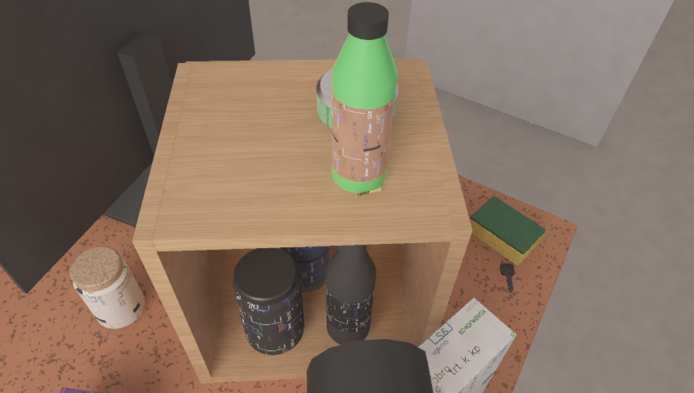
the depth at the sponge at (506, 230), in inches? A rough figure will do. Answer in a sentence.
The depth of the sponge at (506, 230) is 32 inches.

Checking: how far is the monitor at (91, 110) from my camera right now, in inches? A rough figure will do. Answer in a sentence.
The distance from the camera to the monitor at (91, 110) is 27 inches.

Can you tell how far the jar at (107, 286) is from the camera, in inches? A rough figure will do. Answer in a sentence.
From the viewpoint of this photo, the jar at (107, 286) is 26 inches away.

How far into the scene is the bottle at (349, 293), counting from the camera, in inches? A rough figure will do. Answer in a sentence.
Looking through the camera, the bottle at (349, 293) is about 24 inches away.

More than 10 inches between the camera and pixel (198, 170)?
yep

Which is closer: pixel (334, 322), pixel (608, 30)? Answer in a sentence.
Between pixel (334, 322) and pixel (608, 30), the one more in the foreground is pixel (334, 322).

